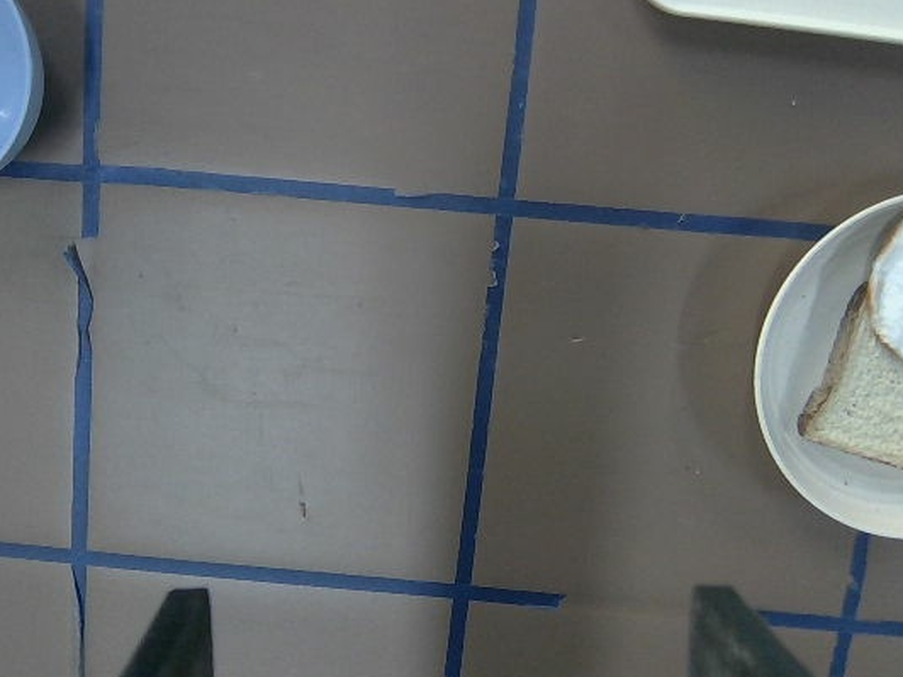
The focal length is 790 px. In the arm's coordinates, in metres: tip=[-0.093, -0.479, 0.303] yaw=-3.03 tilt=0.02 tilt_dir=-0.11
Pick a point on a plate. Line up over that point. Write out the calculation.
Plate: pixel (871, 496)
Spot straight below the gripper: (417, 365)
Error right in the picture ~ 0.267 m
Error up in the picture ~ -0.084 m
Picture right, in the arm's axes = (cos(yaw), sin(yaw)) = (cos(-3.03), sin(-3.03)) = (-0.994, -0.111)
Picture up, in the arm's axes = (-sin(yaw), cos(yaw)) = (0.111, -0.994)
Move = error right * picture right + error up * picture up = 0.267 * (-0.994, -0.111) + (-0.084) * (0.111, -0.994) = (-0.275, 0.054) m
Goal = tip + move = (-0.093, -0.479) + (-0.275, 0.054) = (-0.368, -0.425) m
Distance to move = sqrt((-0.275)**2 + 0.054**2) = 0.280 m
Lined up already (within 0.02 m)? 0.280 >= 0.02, so no
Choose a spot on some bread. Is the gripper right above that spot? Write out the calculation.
Bread: pixel (863, 411)
Spot straight below the gripper: (417, 365)
Error right in the picture ~ 0.252 m
Error up in the picture ~ -0.029 m
Picture right, in the arm's axes = (cos(yaw), sin(yaw)) = (cos(-3.03), sin(-3.03)) = (-0.994, -0.111)
Picture up, in the arm's axes = (-sin(yaw), cos(yaw)) = (0.111, -0.994)
Move = error right * picture right + error up * picture up = 0.252 * (-0.994, -0.111) + (-0.029) * (0.111, -0.994) = (-0.254, 0.001) m
Goal = tip + move = (-0.093, -0.479) + (-0.254, 0.001) = (-0.347, -0.478) m
Distance to move = sqrt((-0.254)**2 + 0.001**2) = 0.254 m
Lined up (within 0.02 m)? 0.254 >= 0.02, so no
